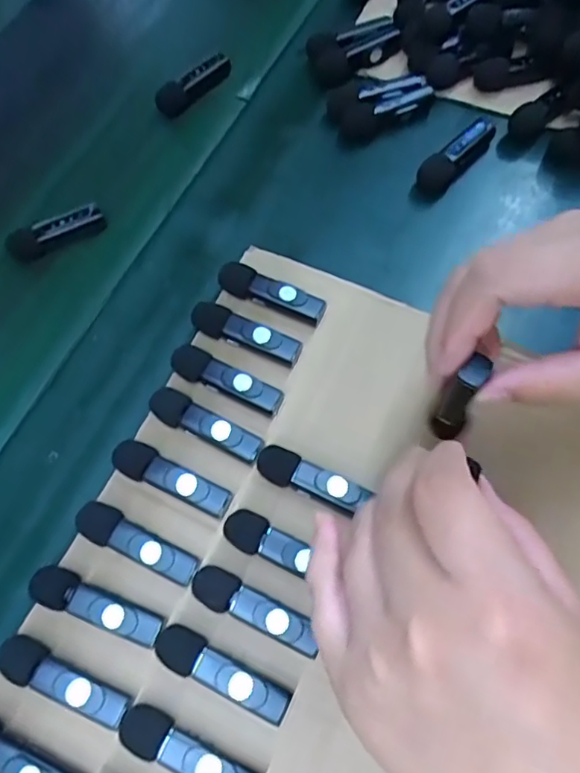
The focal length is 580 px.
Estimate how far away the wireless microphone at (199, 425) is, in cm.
31.4
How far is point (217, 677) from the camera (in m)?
0.259
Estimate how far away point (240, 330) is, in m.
0.324
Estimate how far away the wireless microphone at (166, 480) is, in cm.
30.3
